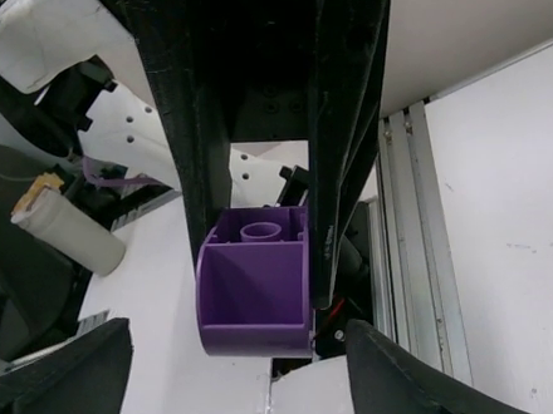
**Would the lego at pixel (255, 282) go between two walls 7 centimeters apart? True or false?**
True

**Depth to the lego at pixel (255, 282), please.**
Roughly 14.8 centimeters from the viewpoint.

